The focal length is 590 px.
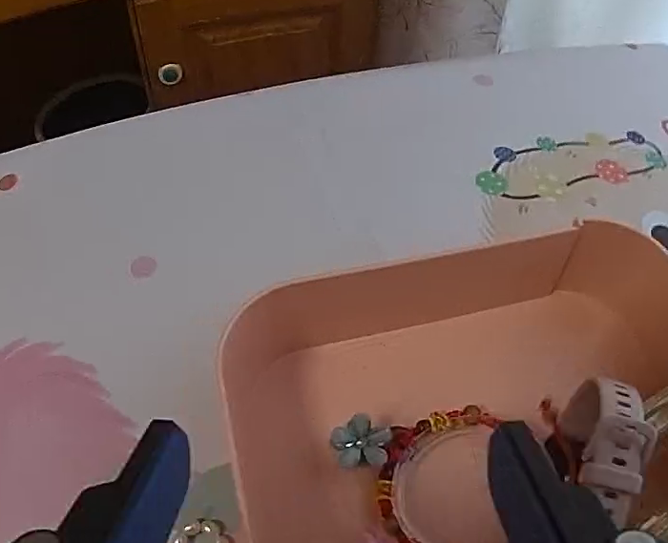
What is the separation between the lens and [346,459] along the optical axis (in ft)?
0.686

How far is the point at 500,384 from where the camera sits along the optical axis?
23.1 cm

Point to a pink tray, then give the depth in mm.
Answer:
(261, 328), 210 mm

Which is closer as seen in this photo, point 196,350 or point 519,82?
point 196,350

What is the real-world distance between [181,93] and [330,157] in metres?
0.583

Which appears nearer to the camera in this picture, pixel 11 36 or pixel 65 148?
pixel 65 148

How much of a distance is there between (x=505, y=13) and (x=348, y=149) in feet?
0.961

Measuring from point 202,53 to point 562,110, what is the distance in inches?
22.73

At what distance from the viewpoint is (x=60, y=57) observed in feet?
2.528

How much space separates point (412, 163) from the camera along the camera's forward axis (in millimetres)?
311

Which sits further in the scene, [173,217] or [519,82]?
[519,82]

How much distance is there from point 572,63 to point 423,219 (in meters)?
0.202

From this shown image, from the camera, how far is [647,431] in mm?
158

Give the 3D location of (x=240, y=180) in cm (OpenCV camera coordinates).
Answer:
(-4.9, -4.7, 30.2)

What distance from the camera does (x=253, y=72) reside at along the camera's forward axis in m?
0.817

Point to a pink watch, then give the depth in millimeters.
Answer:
(615, 433), 159 millimeters

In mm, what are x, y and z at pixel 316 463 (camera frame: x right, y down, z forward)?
(-7, 72, 211)

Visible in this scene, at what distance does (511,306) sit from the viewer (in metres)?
0.253

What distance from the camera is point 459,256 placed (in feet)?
0.705

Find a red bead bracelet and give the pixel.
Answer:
(433, 433)
